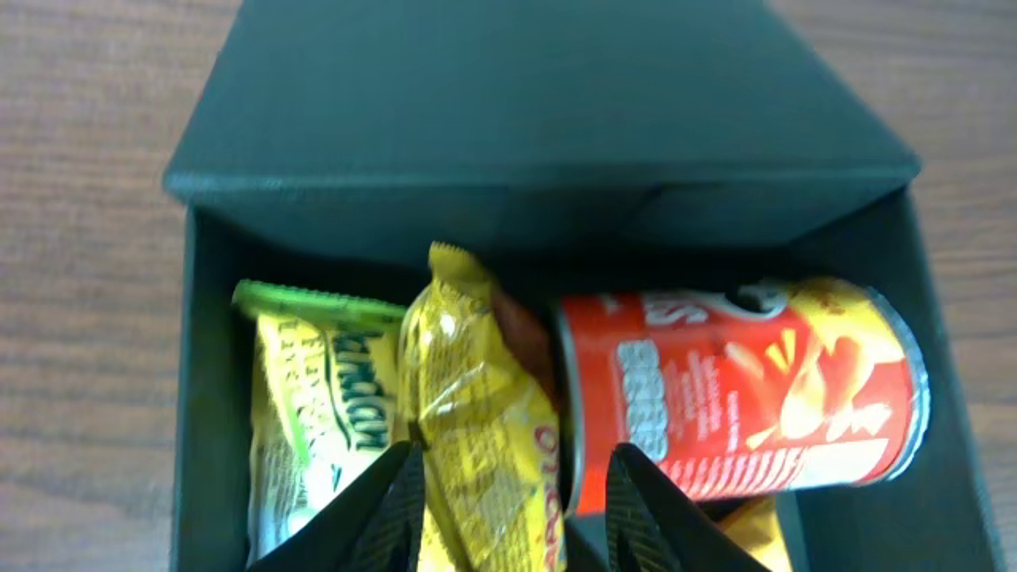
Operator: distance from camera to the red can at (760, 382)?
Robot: About 136 millimetres
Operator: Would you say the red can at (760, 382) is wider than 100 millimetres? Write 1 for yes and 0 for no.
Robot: 0
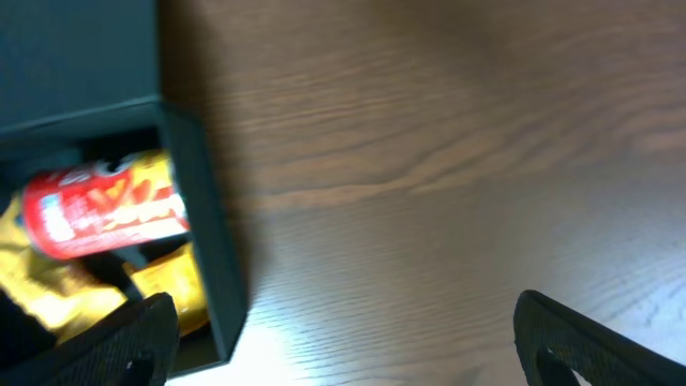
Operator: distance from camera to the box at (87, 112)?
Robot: About 209 millimetres
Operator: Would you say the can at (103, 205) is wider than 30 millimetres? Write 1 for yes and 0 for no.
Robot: 1
